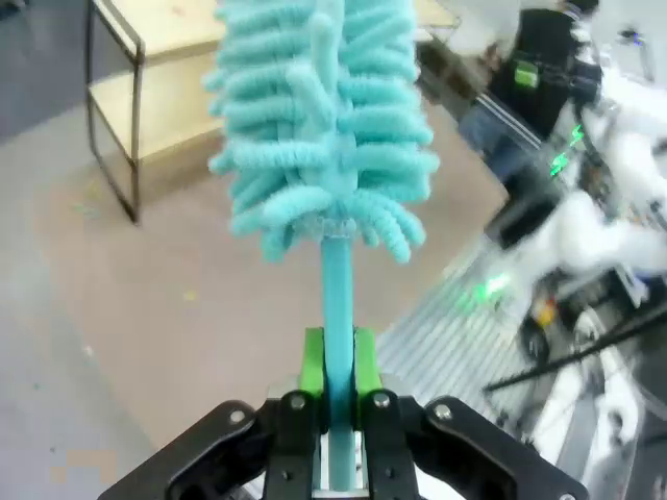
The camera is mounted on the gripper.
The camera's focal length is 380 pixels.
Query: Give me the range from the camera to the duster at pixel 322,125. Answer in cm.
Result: 9.5
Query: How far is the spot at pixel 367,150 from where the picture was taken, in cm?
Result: 10.1
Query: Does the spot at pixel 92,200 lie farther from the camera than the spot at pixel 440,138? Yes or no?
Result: no
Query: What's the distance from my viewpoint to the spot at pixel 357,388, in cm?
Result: 11.3
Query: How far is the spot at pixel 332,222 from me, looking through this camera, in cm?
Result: 10.5
